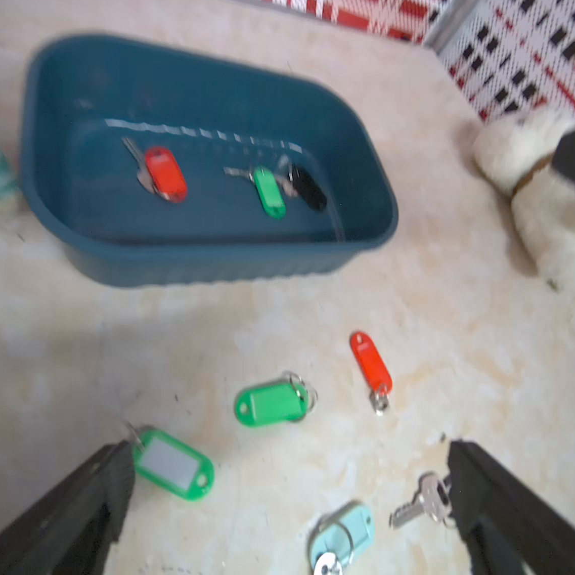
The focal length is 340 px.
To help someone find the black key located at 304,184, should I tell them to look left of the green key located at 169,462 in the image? No
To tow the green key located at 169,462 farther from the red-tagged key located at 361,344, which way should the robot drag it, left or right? Left
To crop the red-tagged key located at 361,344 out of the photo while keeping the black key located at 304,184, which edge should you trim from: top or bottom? Bottom
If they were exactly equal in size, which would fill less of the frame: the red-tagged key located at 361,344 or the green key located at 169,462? The red-tagged key
